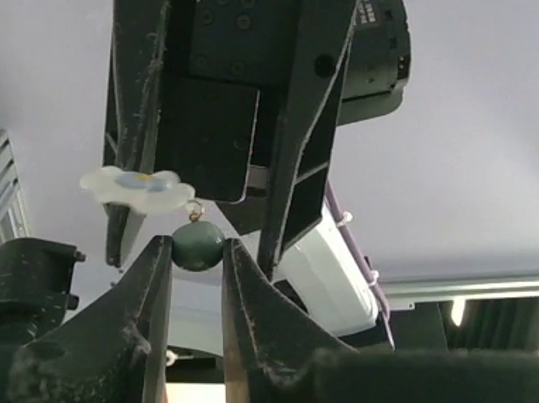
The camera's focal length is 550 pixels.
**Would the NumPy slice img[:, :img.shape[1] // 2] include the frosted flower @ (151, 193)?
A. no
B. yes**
B

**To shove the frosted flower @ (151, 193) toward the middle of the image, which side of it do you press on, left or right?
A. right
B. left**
B

